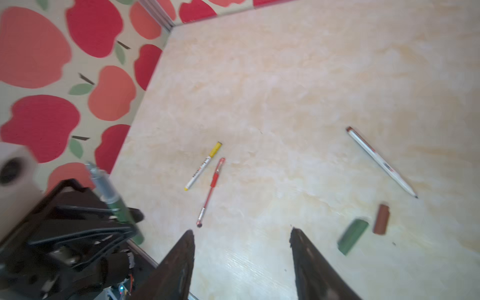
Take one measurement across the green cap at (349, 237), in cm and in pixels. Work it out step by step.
Physical span ≈ 5.7 cm
Edge pixels: (340, 251), (363, 219)
Span in pixels = √((363 − 340)² + (251 − 219)²) = 39 px
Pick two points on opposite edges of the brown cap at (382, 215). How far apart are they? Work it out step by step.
Physical span ≈ 4.2 cm
Edge pixels: (378, 234), (385, 205)
Span in pixels = √((385 − 378)² + (234 − 205)²) = 30 px
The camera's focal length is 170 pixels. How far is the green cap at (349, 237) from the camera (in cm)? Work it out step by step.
Distance from the camera = focal length × physical span ÷ span in pixels = 170 × 5.7 ÷ 39 = 24.8 cm
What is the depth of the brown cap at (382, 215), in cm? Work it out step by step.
Distance from the camera = focal length × physical span ÷ span in pixels = 170 × 4.2 ÷ 30 = 23.8 cm
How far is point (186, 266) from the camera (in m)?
0.082
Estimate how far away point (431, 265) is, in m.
0.220
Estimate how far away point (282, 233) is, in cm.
30.6
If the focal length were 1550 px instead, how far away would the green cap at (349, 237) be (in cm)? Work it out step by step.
Distance from the camera = focal length × physical span ÷ span in pixels = 1550 × 5.7 ÷ 39 = 226.5 cm
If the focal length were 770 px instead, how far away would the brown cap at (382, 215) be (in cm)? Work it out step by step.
Distance from the camera = focal length × physical span ÷ span in pixels = 770 × 4.2 ÷ 30 = 107.8 cm
